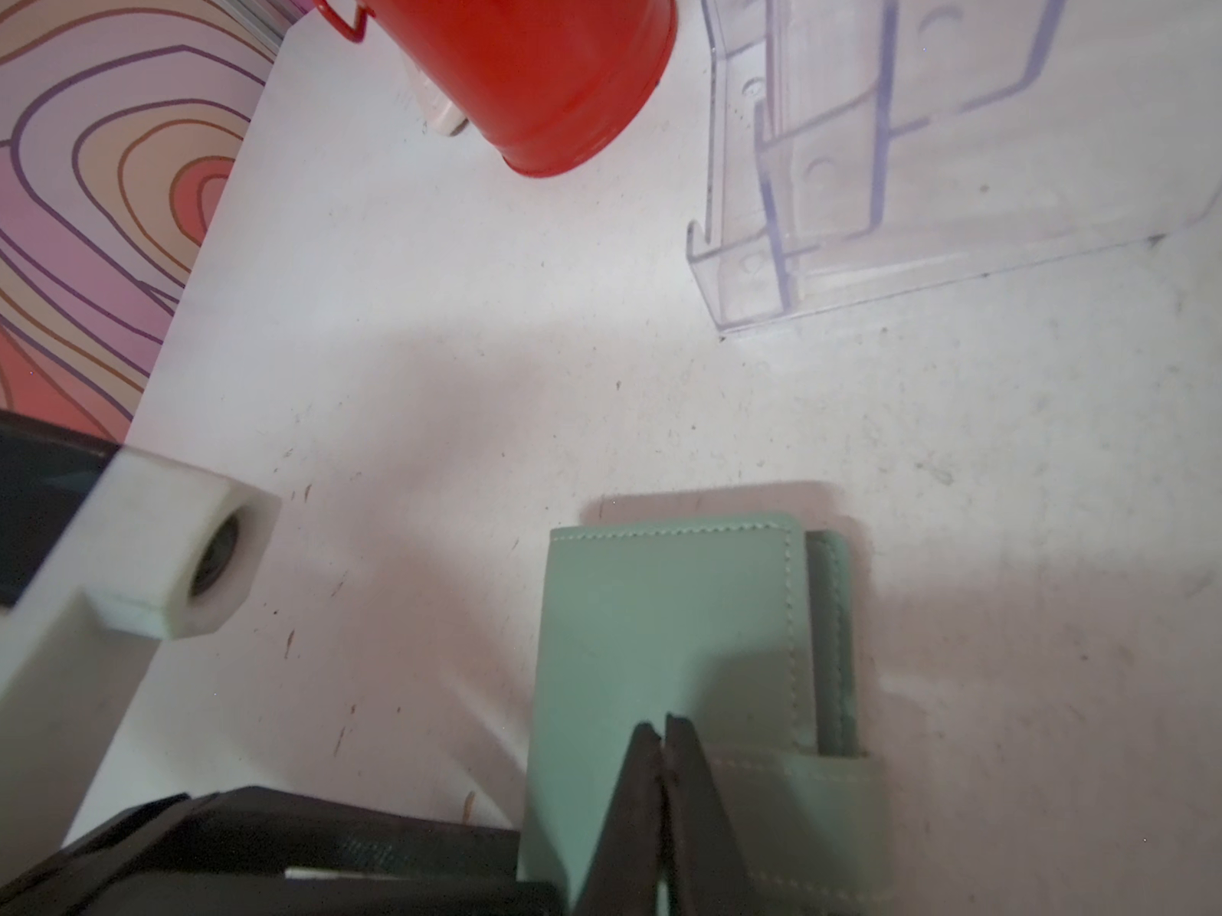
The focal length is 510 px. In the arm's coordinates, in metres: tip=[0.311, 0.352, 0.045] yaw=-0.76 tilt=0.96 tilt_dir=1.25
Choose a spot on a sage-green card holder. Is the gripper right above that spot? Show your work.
Sage-green card holder: at (693, 614)
Going straight down, the gripper lands at: (720, 731)
Error right in the image ~ 0.002 m
Error up in the image ~ 0.023 m
Image right, in the arm's axes = (cos(yaw), sin(yaw)) = (cos(-0.76), sin(-0.76)) = (0.725, -0.689)
Image up, in the arm's axes = (-sin(yaw), cos(yaw)) = (0.689, 0.725)
Move = error right * image right + error up * image up = 0.002 * (0.725, -0.689) + 0.023 * (0.689, 0.725) = (0.017, 0.015) m
Target = tip + move = (0.311, 0.352) + (0.017, 0.015) = (0.328, 0.367) m
Length of the move = sqrt(0.017**2 + 0.015**2) = 0.023 m
Lined up (within 0.02 m)? 0.023 >= 0.02, so no
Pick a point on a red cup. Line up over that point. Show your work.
Red cup: at (550, 68)
Going straight down, the gripper lands at: (720, 731)
Error right in the image ~ -0.033 m
Error up in the image ~ 0.190 m
Image right, in the arm's axes = (cos(yaw), sin(yaw)) = (cos(-0.76), sin(-0.76)) = (0.725, -0.689)
Image up, in the arm's axes = (-sin(yaw), cos(yaw)) = (0.689, 0.725)
Move = error right * image right + error up * image up = -0.033 * (0.725, -0.689) + 0.190 * (0.689, 0.725) = (0.107, 0.160) m
Target = tip + move = (0.311, 0.352) + (0.107, 0.160) = (0.418, 0.512) m
Length of the move = sqrt(0.107**2 + 0.160**2) = 0.192 m
Lined up to begin with (within 0.02 m)? 0.192 >= 0.02, so no
